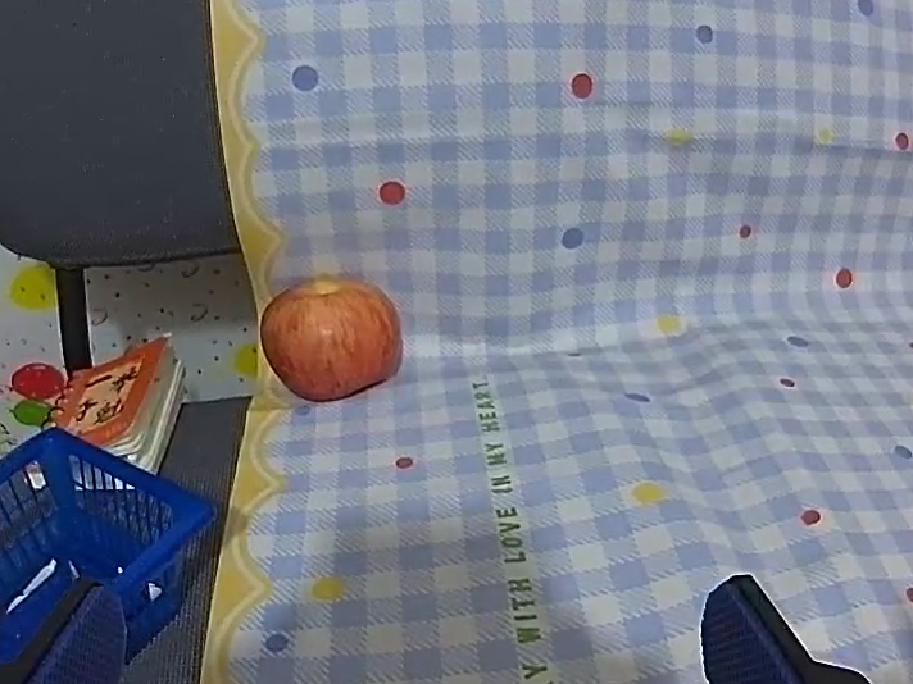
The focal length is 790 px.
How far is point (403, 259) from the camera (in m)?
0.480
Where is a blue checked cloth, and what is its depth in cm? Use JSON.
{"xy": [654, 106], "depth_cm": 44.1}
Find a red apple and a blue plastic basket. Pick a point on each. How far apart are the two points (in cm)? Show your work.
Red apple: at (326, 332), depth ≈ 44.1 cm
Blue plastic basket: at (63, 511), depth ≈ 35.4 cm
Offset across the image ≈ 15.1 cm
Depth offset = 44.1 - 35.4 = 8.7 cm
Total distance = √(offset across the image² + depth offset²) = √(15.1² + 8.7²) = 17.4 cm
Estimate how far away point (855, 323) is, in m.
0.501
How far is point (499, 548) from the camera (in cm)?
35.1
